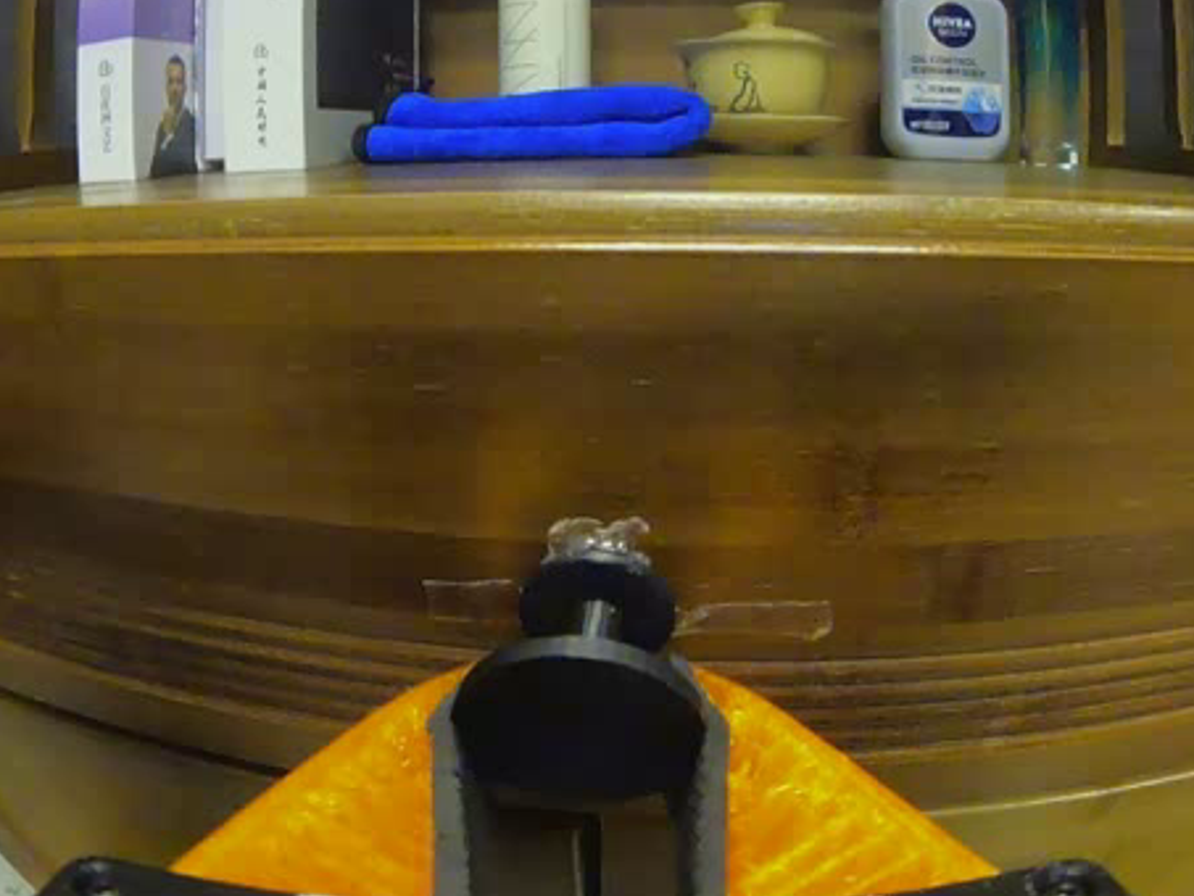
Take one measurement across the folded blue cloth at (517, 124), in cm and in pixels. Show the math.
True size ≈ 13.7 cm
Opposite edges: (361, 130), (709, 118)
Apparent size = √((709 − 361)² + (130 − 118)²) = 348 px
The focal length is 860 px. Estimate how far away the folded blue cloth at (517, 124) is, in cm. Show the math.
Depth = focal length × true size / apparent size = 860 × 13.7 / 348 = 33.9 cm
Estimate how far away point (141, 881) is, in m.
0.06
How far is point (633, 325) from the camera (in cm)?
13.9
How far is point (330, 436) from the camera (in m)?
0.15
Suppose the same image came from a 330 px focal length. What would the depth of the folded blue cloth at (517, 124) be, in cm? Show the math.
Depth = focal length × true size / apparent size = 330 × 13.7 / 348 = 13.0 cm
